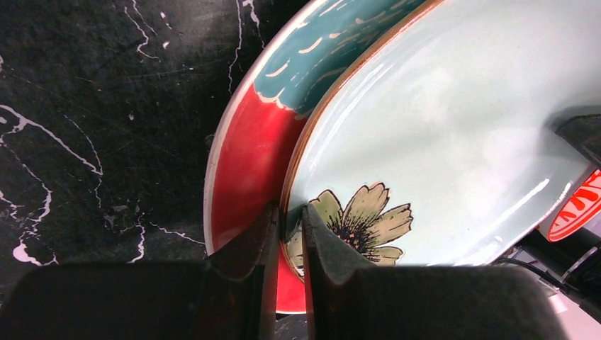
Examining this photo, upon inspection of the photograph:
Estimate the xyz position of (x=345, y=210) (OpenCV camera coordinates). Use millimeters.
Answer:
(27, 20, 164)

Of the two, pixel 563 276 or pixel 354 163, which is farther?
pixel 563 276

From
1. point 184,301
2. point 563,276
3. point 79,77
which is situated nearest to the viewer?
point 184,301

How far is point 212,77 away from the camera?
0.383 feet

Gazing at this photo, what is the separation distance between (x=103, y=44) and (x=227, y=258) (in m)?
0.078

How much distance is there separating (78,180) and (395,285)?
126 millimetres

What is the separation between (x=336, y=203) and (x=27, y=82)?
130 millimetres

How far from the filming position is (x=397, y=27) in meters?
0.109

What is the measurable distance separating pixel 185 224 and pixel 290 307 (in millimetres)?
80

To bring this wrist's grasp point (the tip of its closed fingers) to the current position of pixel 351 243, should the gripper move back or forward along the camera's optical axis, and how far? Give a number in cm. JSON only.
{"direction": "forward", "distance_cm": 3.0}

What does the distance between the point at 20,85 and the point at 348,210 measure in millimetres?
142

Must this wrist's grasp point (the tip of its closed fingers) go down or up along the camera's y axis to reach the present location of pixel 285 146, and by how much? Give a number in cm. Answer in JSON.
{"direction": "up", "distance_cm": 2.8}

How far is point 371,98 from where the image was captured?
0.126m

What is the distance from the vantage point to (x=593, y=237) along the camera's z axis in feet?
1.097

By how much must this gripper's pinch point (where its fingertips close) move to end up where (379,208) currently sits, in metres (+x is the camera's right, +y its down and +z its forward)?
(0.051, 0.003, 0.026)

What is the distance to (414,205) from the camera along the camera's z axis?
0.186m

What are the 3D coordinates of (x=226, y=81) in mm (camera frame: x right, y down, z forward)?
(-27, -36, 120)

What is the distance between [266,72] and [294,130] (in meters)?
0.032

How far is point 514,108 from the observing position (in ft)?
0.531

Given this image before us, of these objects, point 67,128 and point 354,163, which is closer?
point 67,128

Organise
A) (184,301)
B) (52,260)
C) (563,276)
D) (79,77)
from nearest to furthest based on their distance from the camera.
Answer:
1. (184,301)
2. (79,77)
3. (52,260)
4. (563,276)

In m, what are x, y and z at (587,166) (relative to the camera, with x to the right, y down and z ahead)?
(0.184, -0.004, 0.190)

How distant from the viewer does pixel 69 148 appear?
10.8 centimetres

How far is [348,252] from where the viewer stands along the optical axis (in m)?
0.086

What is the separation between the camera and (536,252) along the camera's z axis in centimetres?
36.3

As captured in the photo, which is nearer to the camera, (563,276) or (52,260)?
(52,260)

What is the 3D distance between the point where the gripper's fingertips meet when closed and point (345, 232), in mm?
42
